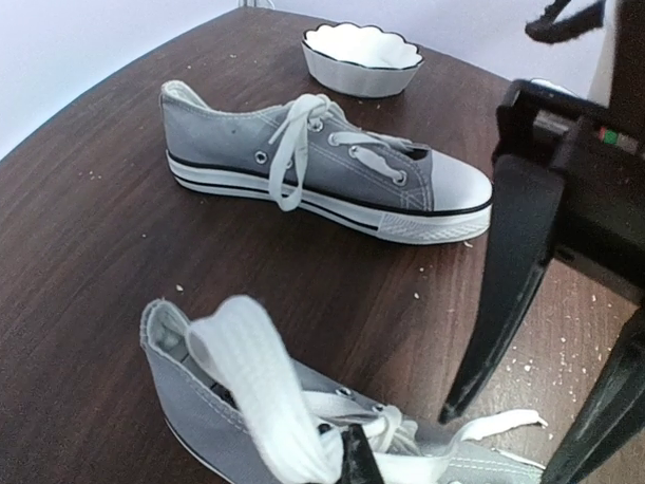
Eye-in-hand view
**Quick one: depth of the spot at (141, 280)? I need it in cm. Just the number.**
20.9

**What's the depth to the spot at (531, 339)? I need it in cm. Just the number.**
20.9

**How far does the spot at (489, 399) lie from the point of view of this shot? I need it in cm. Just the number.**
18.3

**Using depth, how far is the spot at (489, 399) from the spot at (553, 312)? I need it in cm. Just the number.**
9.5

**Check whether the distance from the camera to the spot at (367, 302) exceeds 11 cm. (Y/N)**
Y

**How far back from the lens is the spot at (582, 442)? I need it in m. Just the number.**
0.067

